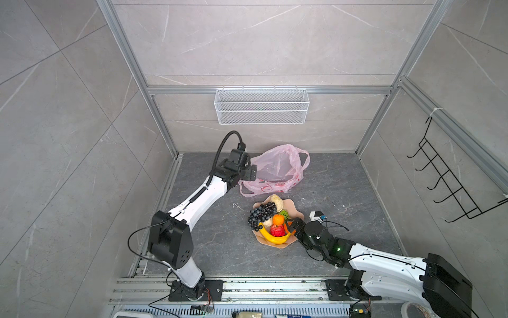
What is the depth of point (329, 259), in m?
0.627
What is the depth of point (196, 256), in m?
0.835
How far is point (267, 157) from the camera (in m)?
1.028
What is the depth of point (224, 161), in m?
0.673
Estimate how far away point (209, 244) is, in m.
0.868
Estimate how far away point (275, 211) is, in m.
0.848
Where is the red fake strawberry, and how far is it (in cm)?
(277, 230), 83.2 cm
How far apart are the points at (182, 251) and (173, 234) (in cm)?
5.0
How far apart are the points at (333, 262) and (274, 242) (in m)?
0.269
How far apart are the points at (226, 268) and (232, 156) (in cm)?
48.1
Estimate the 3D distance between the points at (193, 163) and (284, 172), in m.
0.556
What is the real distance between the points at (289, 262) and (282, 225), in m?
0.152
